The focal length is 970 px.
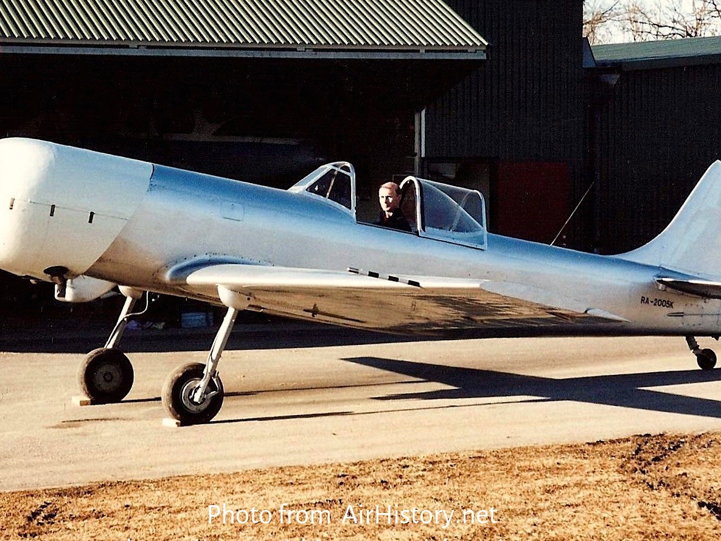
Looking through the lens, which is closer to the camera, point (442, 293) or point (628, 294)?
point (442, 293)

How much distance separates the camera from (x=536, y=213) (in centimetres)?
1945

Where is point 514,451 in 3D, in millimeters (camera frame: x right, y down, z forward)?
(1116, 1310, 7033)

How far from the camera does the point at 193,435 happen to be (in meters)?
7.58

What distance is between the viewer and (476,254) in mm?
9438

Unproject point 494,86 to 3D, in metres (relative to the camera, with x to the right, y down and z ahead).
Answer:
(2.69, -3.67, 19.26)

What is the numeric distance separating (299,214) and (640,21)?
4626 centimetres

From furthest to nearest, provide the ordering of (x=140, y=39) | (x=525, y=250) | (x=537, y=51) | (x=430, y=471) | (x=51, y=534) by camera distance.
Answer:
(x=537, y=51) > (x=140, y=39) > (x=525, y=250) > (x=430, y=471) > (x=51, y=534)

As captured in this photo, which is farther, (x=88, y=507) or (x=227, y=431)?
(x=227, y=431)

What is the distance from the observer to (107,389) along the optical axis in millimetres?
9047

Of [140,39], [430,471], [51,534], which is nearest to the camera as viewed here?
[51,534]

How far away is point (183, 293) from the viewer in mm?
8710

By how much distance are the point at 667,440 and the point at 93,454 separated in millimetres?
4297

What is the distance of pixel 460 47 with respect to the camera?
51.4 feet

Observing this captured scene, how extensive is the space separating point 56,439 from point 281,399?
2.42m

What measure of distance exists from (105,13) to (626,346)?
30.9ft

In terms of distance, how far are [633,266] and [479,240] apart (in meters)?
2.15

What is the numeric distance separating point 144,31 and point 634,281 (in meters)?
8.38

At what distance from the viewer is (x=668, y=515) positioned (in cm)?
539

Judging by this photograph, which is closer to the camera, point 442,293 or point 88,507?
point 88,507

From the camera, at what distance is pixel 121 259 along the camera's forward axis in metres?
8.22

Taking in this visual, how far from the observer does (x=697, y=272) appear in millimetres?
11216

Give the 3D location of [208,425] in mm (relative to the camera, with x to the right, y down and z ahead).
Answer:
(-1248, 1277, 7958)
